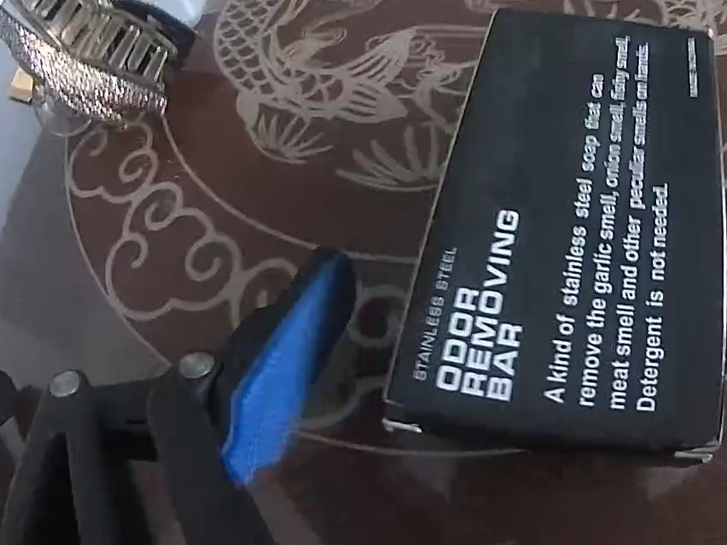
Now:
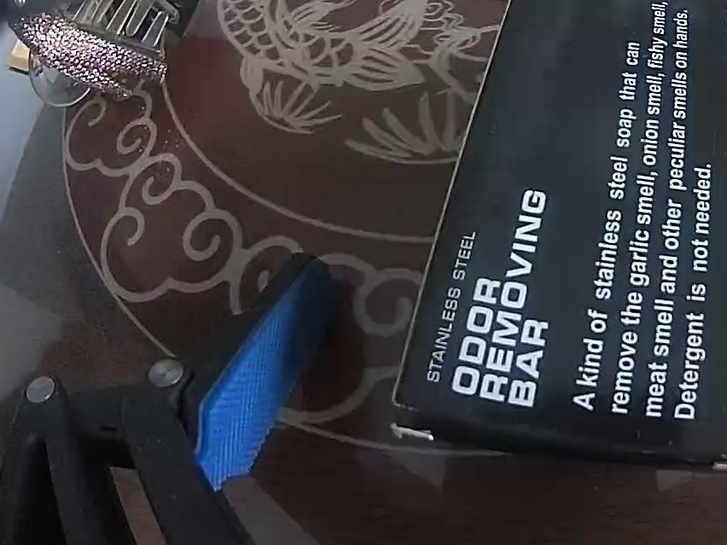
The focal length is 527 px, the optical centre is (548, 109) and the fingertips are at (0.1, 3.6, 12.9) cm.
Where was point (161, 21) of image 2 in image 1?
[161, 57]
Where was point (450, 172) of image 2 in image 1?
[432, 197]
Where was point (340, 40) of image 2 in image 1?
[329, 76]
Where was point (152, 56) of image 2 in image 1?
[153, 90]
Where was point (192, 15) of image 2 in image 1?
[189, 51]
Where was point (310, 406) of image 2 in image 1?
[308, 413]
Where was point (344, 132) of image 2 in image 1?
[335, 162]
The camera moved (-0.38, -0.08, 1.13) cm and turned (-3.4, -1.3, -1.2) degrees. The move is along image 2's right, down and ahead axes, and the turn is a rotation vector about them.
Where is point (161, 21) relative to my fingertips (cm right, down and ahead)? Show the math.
Same point in image 1: (161, 57)
Lens distortion: too large to triangulate
Depth by eye ≈ 14.8 cm
Right of the camera ≈ -13.7 cm
Down from the camera ≈ -3.1 cm
Offset = (right, down, depth) - fingertips = (-13.7, -3.1, 14.8) - (0.1, 3.6, 12.9) = (-13.8, -6.7, 1.9) cm
Between the fingers? no
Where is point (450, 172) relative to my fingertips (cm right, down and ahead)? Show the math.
Same point in image 1: (432, 197)
Lens distortion: small
With the camera's turn undone = (432, 197) rotated by (3.4, 1.3, 1.2) degrees = (444, 163)
Parallax in y = 163 - 172 = -9 px, too small to triangulate
Depth by eye ≈ 13.5 cm
Right of the camera = (x - centre x) * depth / focal length = (450 - 548) * 13.5 / 527 = -2.5 cm
Down from the camera = (y - centre y) * depth / focal length = (172 - 109) * 13.5 / 527 = 1.6 cm
Offset = (right, down, depth) - fingertips = (-2.5, 1.6, 13.5) - (0.1, 3.6, 12.9) = (-2.6, -2.0, 0.6) cm
Between the fingers? maybe
